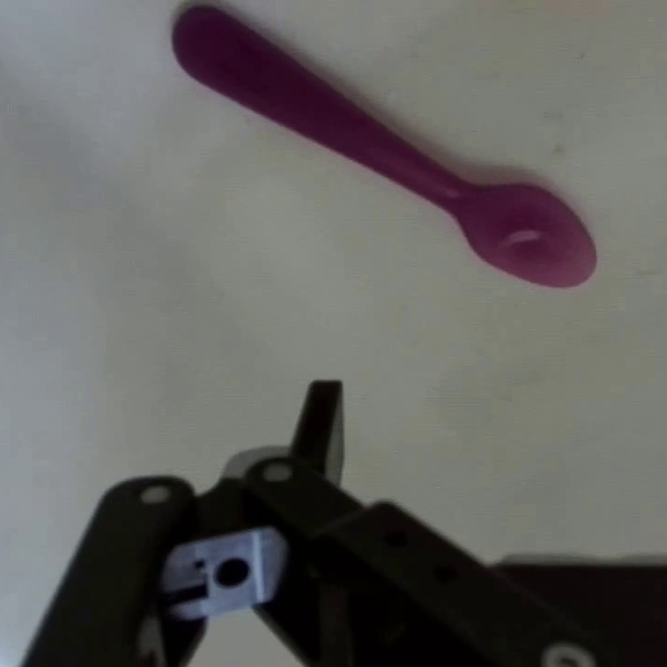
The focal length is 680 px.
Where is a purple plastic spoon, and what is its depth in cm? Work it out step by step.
Location: (522, 228)
Edges: (173, 36), (593, 269)
Size in pixels = √((593 - 173)² + (269 - 36)²) = 480 px
True size ≈ 16.4 cm
Depth = focal length · true size / size in pixels = 680 · 16.4 / 480 = 23.2 cm
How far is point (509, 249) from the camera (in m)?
0.250
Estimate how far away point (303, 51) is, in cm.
21.2
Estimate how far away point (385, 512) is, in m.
0.098
